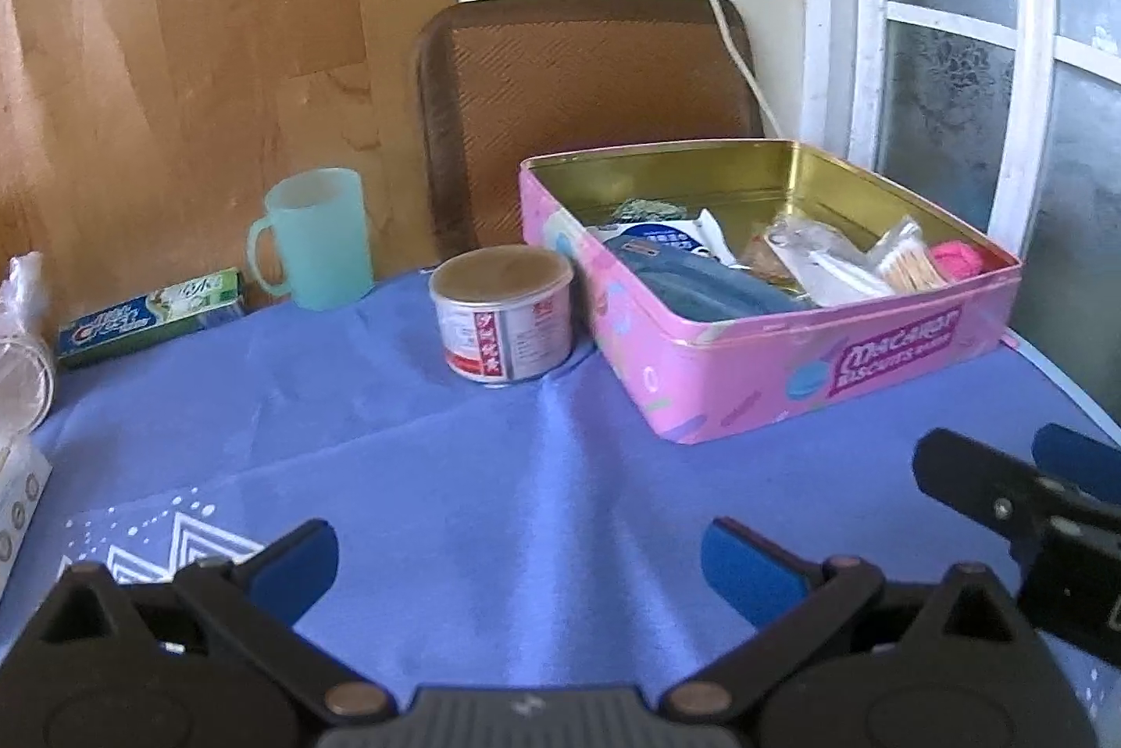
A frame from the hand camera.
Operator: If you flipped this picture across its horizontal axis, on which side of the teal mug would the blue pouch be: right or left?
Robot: right
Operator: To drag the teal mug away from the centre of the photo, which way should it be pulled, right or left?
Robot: left
